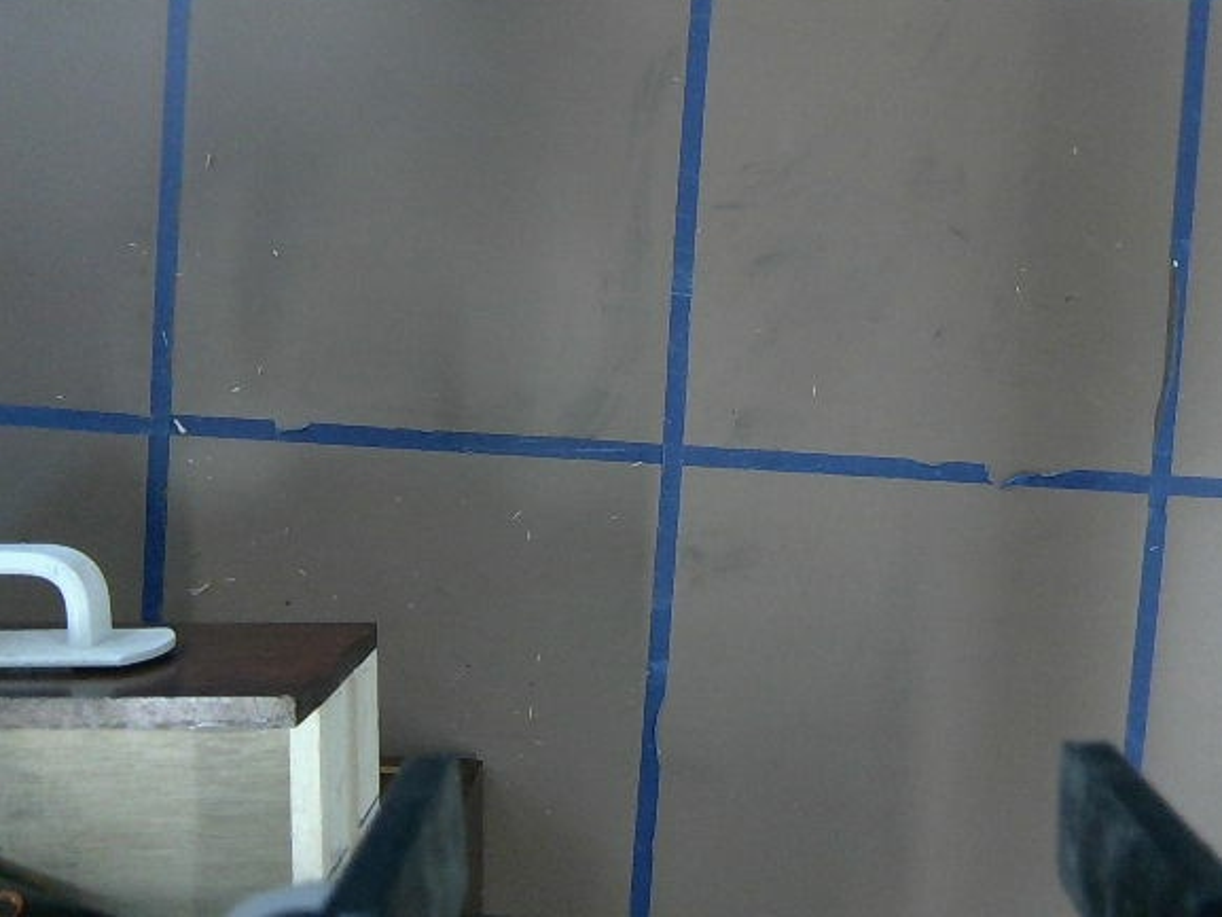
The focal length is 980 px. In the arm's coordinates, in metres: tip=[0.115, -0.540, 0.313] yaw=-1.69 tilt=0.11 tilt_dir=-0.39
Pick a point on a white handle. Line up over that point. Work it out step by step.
White handle: pixel (62, 566)
Where the gripper would land: (692, 534)
Gap right in the image ~ -0.226 m
Gap up in the image ~ 0.009 m (measured parallel to the ground, though from here the point appears below the landing spot)
Image right, in the arm's axes = (cos(yaw), sin(yaw)) = (cos(-1.69), sin(-1.69)) = (-0.119, -0.993)
Image up, in the arm's axes = (-sin(yaw), cos(yaw)) = (0.993, -0.119)
Move = gap right * image right + gap up * image up = -0.226 * (-0.119, -0.993) + 0.009 * (0.993, -0.119) = (0.036, 0.223) m
Goal = tip + move = (0.115, -0.540) + (0.036, 0.223) = (0.151, -0.317) m
Length of the move = sqrt(0.036**2 + 0.223**2) = 0.226 m
Lined up already (within 0.02 m)? 0.226 >= 0.02, so no
